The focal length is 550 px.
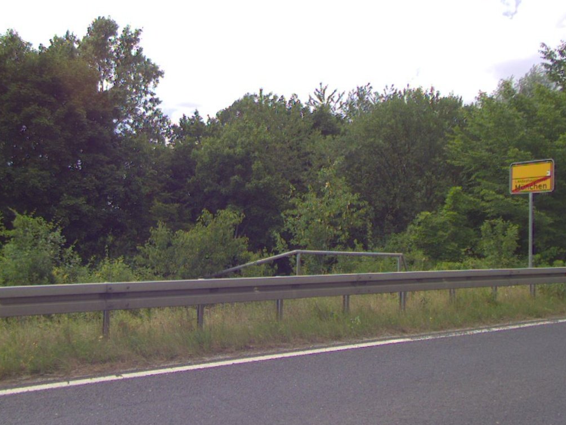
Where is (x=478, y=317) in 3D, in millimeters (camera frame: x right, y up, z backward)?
(3075, -1620, -9584)

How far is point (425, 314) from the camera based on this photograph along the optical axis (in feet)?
29.4

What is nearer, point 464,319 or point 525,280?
point 464,319

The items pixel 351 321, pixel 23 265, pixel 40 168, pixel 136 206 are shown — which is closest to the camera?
pixel 351 321

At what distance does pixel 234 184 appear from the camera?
26843mm

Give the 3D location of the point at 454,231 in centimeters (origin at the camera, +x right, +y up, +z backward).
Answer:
(560, -62, -1983)

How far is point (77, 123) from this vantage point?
25627mm

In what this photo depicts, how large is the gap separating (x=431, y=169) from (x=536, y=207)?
454 centimetres

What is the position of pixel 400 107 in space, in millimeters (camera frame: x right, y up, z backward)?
(4839, 4295, -24834)

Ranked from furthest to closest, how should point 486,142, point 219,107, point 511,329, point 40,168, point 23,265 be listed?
point 219,107 → point 40,168 → point 486,142 → point 23,265 → point 511,329

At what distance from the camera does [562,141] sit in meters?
18.9

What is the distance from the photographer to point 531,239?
64.9 ft

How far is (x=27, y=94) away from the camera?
80.8 feet

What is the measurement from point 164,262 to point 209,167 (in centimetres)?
1815

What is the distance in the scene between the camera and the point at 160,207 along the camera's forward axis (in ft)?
92.9

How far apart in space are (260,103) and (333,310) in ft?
77.8

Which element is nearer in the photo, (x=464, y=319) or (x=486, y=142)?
(x=464, y=319)

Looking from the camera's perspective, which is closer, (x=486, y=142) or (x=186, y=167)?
(x=486, y=142)

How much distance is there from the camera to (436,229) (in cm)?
1982

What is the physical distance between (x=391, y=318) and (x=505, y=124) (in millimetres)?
13434

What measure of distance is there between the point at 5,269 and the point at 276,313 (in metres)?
4.88

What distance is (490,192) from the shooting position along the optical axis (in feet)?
62.9

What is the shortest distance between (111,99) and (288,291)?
2328 cm
